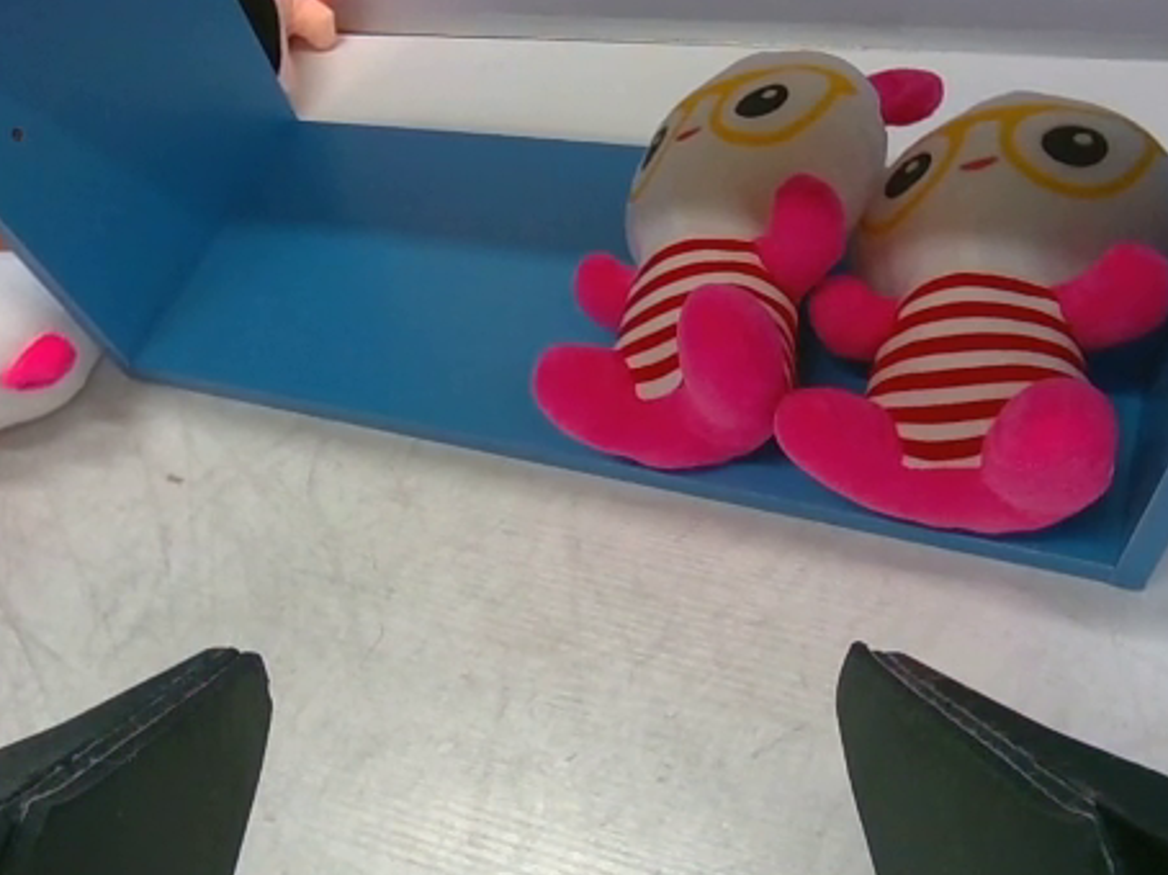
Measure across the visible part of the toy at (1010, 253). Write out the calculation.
True size ≈ 16.8 cm
Opposite edges: (913, 521), (1066, 100)
Size in pixels = sqrt((1066 - 913)^2 + (521 - 100)^2) = 448 px
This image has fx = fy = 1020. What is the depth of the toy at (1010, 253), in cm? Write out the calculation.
Distance = focal length * true size / size in pixels = 1020 * 16.8 / 448 = 38.2 cm
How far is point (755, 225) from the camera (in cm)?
39.3
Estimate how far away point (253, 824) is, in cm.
41.0
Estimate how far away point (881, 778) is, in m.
0.133
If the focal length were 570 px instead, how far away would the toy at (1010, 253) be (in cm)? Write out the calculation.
Distance = focal length * true size / size in pixels = 570 * 16.8 / 448 = 21.4 cm
